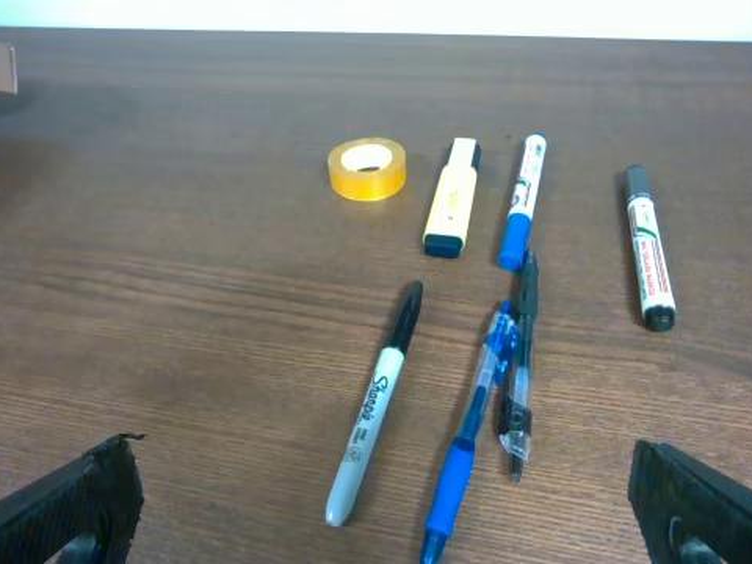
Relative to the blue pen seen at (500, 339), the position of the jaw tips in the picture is lower.
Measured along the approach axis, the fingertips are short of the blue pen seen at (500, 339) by 155 millimetres.
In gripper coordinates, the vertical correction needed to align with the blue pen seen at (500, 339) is 66 millimetres down.
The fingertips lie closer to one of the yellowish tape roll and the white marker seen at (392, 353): the white marker.
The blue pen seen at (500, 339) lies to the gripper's right.
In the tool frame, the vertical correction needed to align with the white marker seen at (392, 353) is 69 millimetres down.
